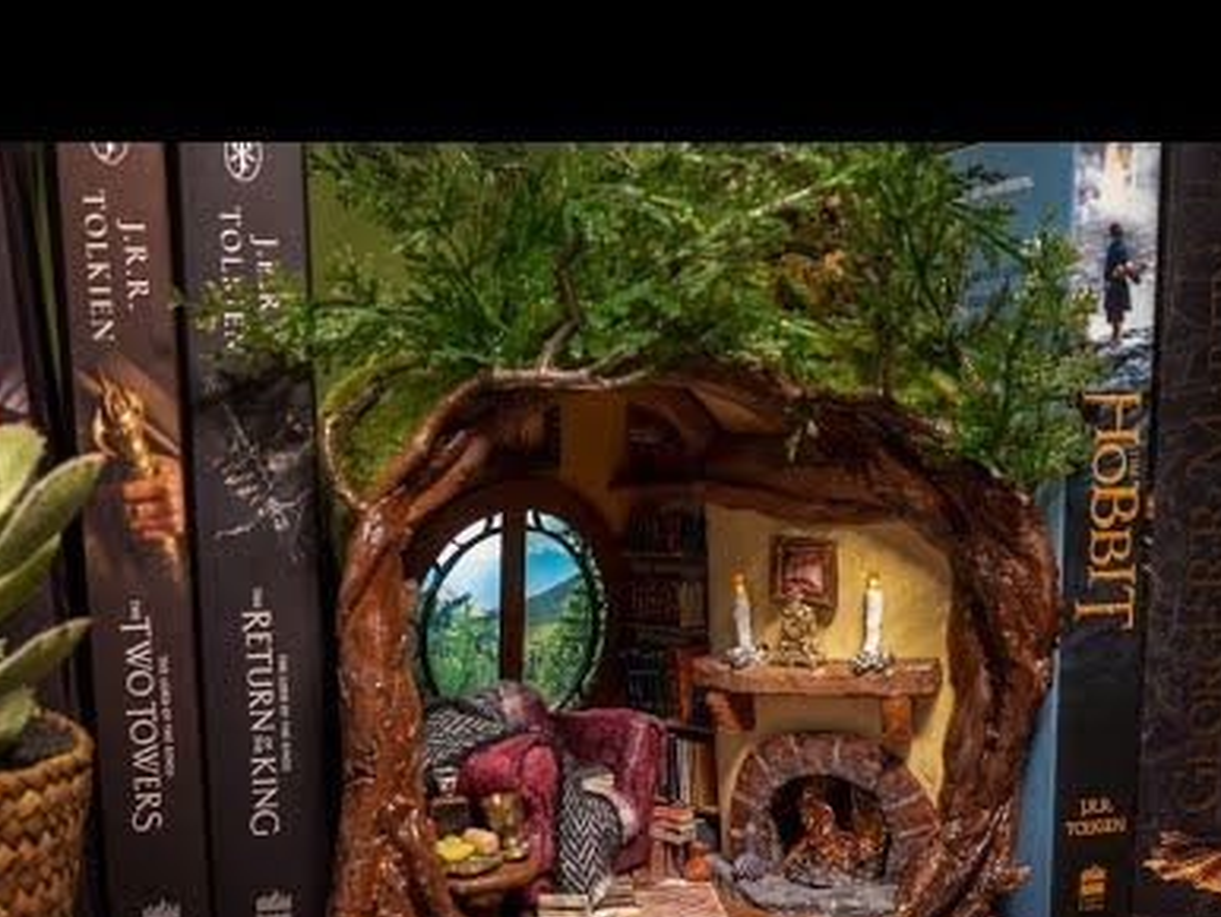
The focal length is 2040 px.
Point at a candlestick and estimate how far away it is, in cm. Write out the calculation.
Pixel: (871, 630)
Edges: (865, 671), (874, 573)
Span in the image = √((874 - 865)² + (671 - 573)²) = 98 px
Real span ≈ 2.3 cm
Distance = focal length × real span / span in the image = 2040 × 2.3 / 98 = 47.9 cm
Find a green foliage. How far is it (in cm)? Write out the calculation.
Pixel: (700, 283)
Edges: (207, 301), (1080, 314)
Span in the image = √((1080 - 207)² + (314 - 301)²) = 873 px
Real span ≈ 18.1 cm
Distance = focal length × real span / span in the image = 2040 × 18.1 / 873 = 42.3 cm
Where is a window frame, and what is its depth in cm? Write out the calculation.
Pixel: (514, 573)
Edges: (447, 504), (615, 665)
Span in the image = √((615 - 447)² + (665 - 504)²) = 233 px
Real span ≈ 6.0 cm
Distance = focal length × real span / span in the image = 2040 × 6.0 / 233 = 52.5 cm
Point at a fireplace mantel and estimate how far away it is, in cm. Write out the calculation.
Pixel: (824, 684)
Edges: (694, 681), (934, 694)
Span in the image = √((934 - 694)² + (694 - 681)²) = 240 px
Real span ≈ 5.7 cm
Distance = focal length × real span / span in the image = 2040 × 5.7 / 240 = 48.5 cm
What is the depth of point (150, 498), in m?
0.416
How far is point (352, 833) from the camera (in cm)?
42.2
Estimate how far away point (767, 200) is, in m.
0.425
